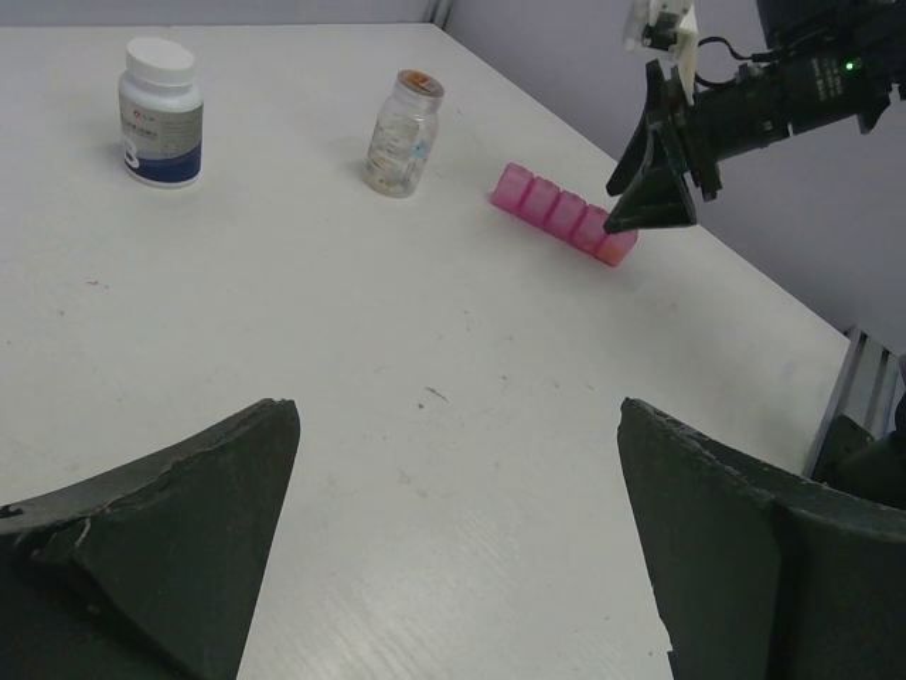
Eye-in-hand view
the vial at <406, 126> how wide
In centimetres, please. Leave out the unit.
4.8
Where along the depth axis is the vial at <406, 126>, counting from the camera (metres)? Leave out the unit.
0.443
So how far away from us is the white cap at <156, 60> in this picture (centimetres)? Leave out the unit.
34.2
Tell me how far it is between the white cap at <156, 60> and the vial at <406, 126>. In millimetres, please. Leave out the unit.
179
